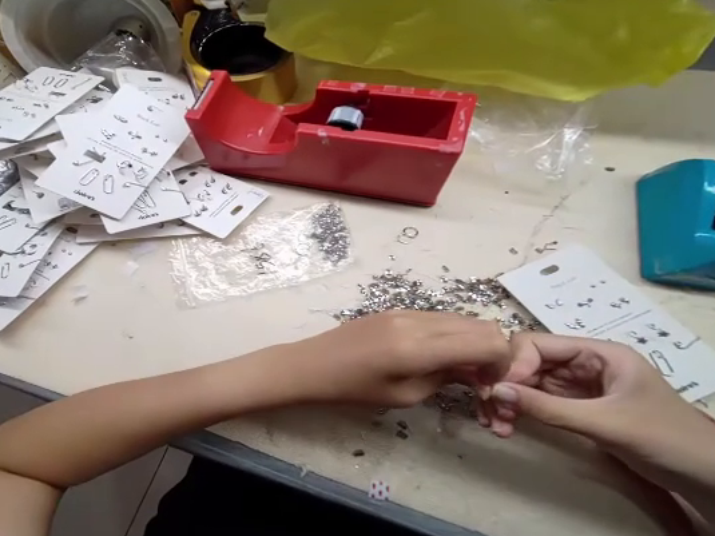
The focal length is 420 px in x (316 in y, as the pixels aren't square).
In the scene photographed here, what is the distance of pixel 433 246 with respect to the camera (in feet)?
1.198

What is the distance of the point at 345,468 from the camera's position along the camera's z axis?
31.0 cm

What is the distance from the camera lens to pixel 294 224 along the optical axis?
0.360 m

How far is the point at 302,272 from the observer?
34.8 cm

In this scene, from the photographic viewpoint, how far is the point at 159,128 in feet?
1.013

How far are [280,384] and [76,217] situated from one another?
269 mm

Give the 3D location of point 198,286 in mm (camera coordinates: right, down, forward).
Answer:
(-132, 21, 338)

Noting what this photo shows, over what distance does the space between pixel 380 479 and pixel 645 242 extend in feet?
0.951

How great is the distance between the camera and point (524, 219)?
0.376 meters

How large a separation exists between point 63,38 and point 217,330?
0.430m

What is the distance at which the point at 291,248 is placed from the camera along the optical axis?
35.5 centimetres

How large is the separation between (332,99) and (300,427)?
0.313m

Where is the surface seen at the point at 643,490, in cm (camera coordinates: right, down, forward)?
(15.9, 16.9, 32.2)

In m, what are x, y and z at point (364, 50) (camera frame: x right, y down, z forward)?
(0.007, -0.230, 0.321)

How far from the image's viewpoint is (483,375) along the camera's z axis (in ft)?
0.820

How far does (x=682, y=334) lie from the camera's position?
344 millimetres

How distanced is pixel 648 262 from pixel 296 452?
0.999 feet
